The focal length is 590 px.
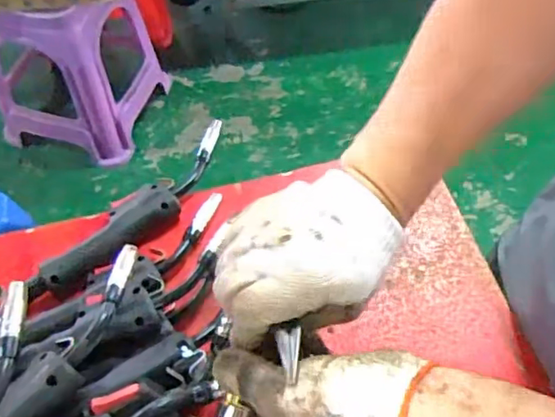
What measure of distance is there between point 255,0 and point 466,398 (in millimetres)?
1703

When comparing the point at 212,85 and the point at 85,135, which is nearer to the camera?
the point at 85,135

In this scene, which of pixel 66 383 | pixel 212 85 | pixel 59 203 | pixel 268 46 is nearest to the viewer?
pixel 66 383

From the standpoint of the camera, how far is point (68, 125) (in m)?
1.540

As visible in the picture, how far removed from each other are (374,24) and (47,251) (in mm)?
1526

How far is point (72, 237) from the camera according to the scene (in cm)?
62.5

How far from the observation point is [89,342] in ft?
1.570

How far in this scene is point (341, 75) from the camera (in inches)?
69.89

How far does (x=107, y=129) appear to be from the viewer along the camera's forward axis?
157.6 centimetres

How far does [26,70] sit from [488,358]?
60.85 inches

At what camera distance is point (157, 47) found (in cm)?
183.6

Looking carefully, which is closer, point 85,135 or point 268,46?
point 85,135

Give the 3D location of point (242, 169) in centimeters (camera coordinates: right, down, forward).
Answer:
(-9.5, -10.5, 160.3)

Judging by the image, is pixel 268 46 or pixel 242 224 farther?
pixel 268 46

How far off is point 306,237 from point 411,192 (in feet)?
0.256

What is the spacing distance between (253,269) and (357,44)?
66.59 inches

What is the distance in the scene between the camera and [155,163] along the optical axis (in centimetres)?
162.1

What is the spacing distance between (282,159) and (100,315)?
1.144 m

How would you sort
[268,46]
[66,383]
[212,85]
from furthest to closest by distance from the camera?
[268,46] → [212,85] → [66,383]

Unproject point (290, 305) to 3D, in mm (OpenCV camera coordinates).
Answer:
(8, 59, 358)

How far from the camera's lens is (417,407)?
0.306 meters

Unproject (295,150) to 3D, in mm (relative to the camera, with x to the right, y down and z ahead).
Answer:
(49, -164, 1649)

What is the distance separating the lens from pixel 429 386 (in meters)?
0.320
